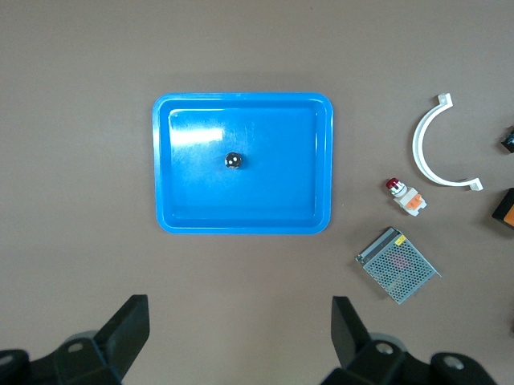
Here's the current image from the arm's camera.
**Question:** From this photo, how wide is the blue tray? A rough figure will do.
**Answer:** 0.33 m

**Question:** Distance of the blue tray from the lens? A rough figure will do.
**Answer:** 0.60 m

